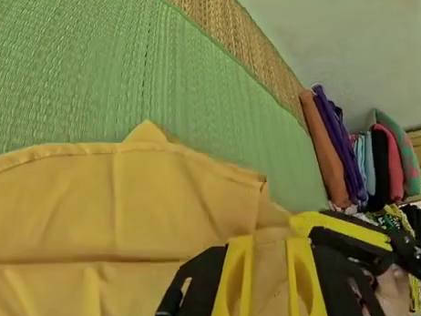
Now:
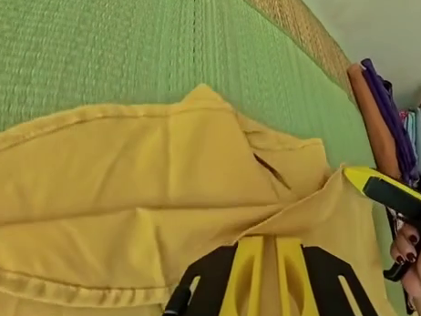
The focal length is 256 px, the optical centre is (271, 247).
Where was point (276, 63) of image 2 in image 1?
[226, 93]
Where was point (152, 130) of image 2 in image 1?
[98, 170]
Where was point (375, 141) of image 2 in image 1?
[324, 166]
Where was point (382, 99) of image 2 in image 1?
[332, 125]
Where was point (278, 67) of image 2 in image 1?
[227, 98]
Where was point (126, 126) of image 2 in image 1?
[72, 167]
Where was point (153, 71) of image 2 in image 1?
[102, 107]
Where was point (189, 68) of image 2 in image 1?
[137, 103]
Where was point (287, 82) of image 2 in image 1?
[236, 112]
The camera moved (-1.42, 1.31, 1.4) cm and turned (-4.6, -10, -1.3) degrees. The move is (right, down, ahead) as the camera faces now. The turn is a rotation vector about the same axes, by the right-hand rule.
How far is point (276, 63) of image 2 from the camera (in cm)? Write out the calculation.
Same point in image 1: (226, 93)
Lens distortion: too large to triangulate
Depth ≈ 41.8 cm
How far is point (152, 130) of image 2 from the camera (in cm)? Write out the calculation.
Same point in image 1: (98, 170)
Lens distortion: too large to triangulate
Depth ≈ 18.4 cm
